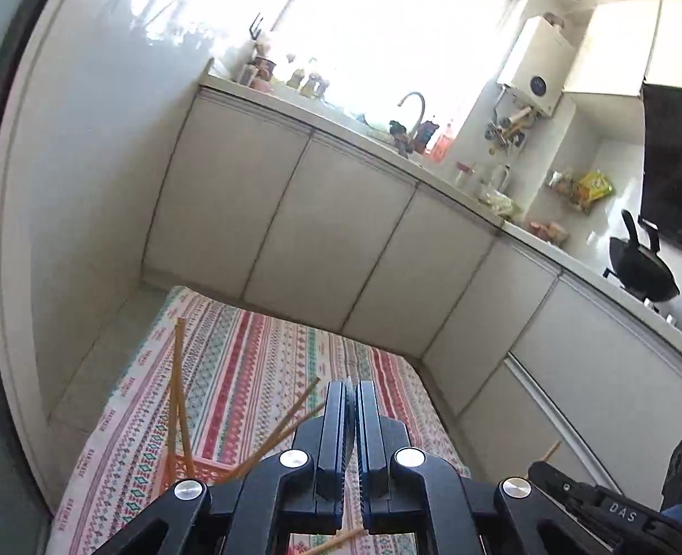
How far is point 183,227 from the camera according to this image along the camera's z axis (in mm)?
1078

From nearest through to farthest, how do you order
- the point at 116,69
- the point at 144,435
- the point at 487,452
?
1. the point at 144,435
2. the point at 116,69
3. the point at 487,452

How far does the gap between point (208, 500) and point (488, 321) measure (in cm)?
124.4

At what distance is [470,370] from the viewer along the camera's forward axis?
3.800 feet

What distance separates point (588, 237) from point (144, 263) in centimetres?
196.5

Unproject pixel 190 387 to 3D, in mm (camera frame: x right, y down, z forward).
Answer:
(-227, 160, 460)

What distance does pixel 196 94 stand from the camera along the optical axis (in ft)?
2.98

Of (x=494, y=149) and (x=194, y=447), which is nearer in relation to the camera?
(x=194, y=447)

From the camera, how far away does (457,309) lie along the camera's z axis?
4.447ft

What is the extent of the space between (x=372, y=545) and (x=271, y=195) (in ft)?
3.28

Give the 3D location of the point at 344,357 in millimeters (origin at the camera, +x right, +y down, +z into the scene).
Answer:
(7, 174, 732)

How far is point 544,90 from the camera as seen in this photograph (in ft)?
4.59

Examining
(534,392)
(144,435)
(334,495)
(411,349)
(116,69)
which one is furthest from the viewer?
(411,349)

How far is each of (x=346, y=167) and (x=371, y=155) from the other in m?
0.09

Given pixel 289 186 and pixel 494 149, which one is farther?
pixel 494 149

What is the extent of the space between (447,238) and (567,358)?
626 millimetres

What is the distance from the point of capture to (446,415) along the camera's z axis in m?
1.19

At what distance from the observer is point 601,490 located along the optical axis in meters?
0.14

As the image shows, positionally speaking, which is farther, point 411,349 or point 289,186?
point 411,349

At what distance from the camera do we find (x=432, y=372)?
136.4 centimetres

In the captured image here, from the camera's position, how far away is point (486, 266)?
1.27 m

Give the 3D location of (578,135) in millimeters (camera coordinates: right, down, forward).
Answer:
(1233, -777, 1372)

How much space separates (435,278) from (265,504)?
130.1 cm
